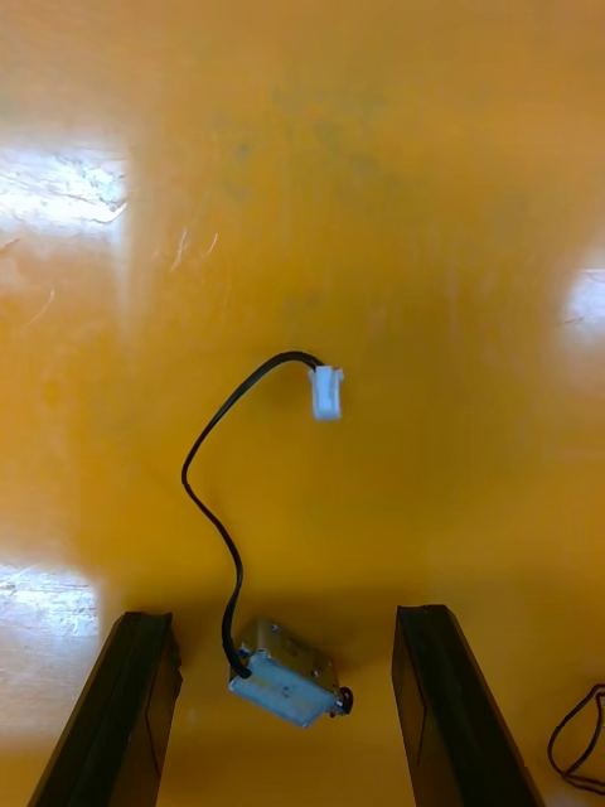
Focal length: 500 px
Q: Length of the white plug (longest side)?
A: approx. 1.0 cm
